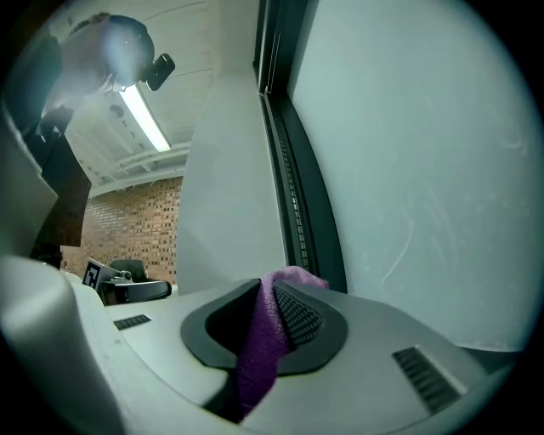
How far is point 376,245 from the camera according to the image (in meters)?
0.151

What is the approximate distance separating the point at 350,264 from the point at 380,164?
0.172 m

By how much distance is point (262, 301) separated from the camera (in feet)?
0.306

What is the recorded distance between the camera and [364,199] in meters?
0.170

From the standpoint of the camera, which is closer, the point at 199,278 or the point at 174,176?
the point at 199,278

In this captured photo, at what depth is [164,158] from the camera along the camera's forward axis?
1.768 metres

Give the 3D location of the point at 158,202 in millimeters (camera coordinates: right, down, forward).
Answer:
(-2170, -263, 1972)

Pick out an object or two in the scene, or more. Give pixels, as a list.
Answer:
- purple cloth [257, 353]

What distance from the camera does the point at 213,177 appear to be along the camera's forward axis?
1.168 ft

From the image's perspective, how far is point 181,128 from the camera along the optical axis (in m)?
1.543

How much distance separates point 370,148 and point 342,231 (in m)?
0.152

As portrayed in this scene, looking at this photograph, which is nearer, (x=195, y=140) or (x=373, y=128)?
(x=373, y=128)

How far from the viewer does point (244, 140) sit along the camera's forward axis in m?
0.399

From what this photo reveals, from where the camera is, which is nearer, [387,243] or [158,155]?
[387,243]

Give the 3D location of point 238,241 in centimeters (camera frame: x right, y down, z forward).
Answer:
(-8.7, 6.5, 31.9)

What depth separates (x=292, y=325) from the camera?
0.236ft

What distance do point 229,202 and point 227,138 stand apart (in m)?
0.247

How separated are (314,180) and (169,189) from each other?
273.8 centimetres
